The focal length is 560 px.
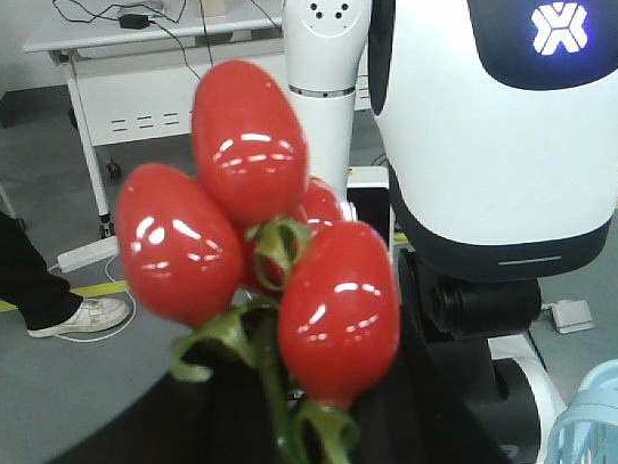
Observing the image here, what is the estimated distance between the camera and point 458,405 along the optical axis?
0.092 metres

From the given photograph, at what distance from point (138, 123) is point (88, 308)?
723mm

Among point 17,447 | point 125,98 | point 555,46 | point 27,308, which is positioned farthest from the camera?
point 125,98

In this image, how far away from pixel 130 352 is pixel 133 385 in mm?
131

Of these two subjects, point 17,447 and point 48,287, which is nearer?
point 17,447

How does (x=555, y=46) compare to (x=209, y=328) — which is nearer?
(x=209, y=328)

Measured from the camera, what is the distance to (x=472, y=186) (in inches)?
24.59

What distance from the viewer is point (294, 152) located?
0.303 feet

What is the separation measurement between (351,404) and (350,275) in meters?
0.021

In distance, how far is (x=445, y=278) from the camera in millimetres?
841

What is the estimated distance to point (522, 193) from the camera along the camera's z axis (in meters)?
0.625

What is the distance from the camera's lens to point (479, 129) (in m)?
0.585

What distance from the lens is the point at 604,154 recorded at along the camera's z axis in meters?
0.616

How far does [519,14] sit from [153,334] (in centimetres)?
155.0

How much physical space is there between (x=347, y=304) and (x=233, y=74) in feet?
0.152

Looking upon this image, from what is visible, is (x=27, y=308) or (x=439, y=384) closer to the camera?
(x=439, y=384)

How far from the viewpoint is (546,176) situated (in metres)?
0.616

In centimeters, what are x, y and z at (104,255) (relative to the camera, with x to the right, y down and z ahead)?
(-76.9, 8.9, 213.8)

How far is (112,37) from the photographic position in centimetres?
183.8

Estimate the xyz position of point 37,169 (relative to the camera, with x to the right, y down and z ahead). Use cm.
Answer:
(-133.9, -31.1, 278.3)

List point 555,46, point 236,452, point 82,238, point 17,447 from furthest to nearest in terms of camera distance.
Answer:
point 82,238
point 17,447
point 555,46
point 236,452

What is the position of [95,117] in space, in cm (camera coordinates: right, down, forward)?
(-79.5, -42.5, 208.5)

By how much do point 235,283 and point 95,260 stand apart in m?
2.184
